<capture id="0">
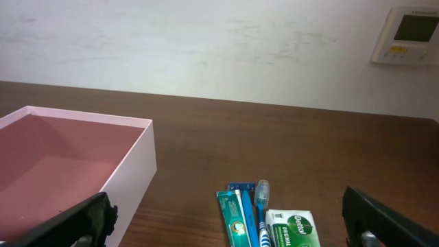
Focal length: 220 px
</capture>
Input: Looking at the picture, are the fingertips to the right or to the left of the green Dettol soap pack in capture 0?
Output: left
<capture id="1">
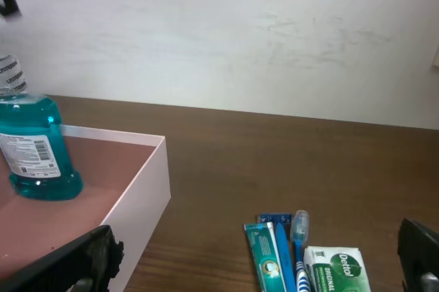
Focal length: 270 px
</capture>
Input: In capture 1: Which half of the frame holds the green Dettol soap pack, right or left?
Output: right
